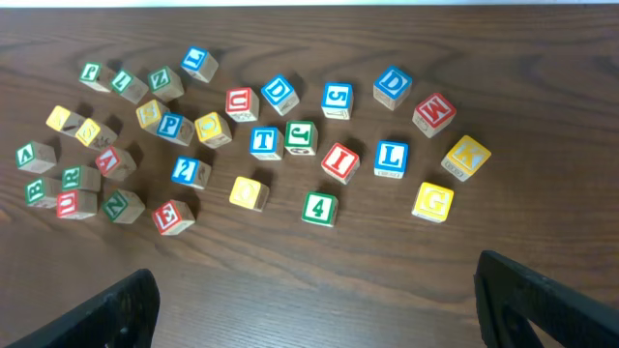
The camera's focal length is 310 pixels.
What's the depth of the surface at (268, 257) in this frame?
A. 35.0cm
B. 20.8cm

A

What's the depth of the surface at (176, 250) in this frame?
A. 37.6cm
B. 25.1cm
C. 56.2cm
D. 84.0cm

A

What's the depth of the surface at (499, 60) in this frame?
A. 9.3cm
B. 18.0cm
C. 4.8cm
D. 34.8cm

D

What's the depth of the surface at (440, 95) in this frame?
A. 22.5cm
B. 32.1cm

B

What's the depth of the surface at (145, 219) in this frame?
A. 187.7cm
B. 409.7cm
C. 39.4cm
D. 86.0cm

C

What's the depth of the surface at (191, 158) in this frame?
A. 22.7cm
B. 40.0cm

B

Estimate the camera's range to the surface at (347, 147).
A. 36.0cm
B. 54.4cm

A

